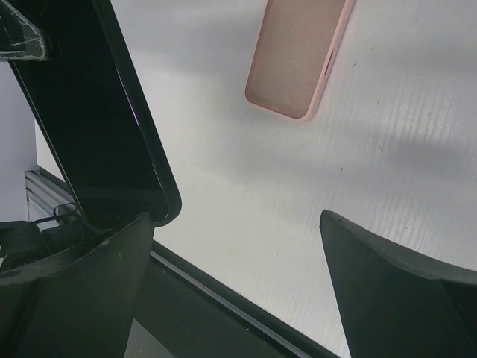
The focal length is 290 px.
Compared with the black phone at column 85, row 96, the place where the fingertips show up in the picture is lower.
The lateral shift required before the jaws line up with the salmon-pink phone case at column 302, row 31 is 5 cm right.
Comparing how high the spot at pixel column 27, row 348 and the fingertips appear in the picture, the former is lower.
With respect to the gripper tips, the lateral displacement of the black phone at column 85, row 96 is 8 cm left.
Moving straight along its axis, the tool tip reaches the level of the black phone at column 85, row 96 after 6 cm.
